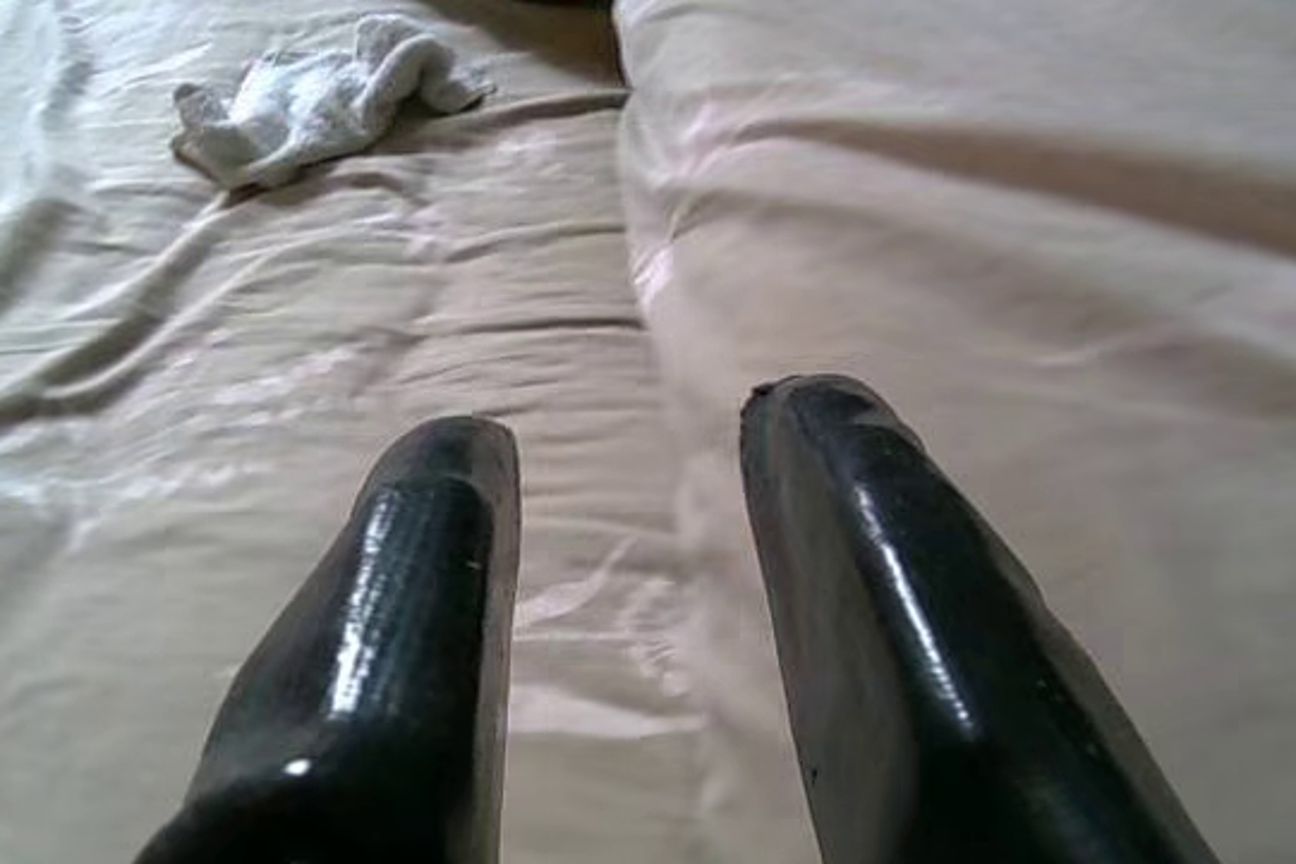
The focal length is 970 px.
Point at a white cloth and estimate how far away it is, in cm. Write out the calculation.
Location: (303, 108)
Endpoints: (179, 153), (453, 53)
Size in pixels = sqrt((453 - 179)^2 + (153 - 53)^2) = 292 px
True size: about 17.3 cm
Distance from the camera = focal length * true size / size in pixels = 970 * 17.3 / 292 = 57.5 cm
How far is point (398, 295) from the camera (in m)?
0.467
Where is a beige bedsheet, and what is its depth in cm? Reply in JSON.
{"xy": [1033, 163], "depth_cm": 28.6}
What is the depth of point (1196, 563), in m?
0.191
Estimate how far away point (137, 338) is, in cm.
45.9
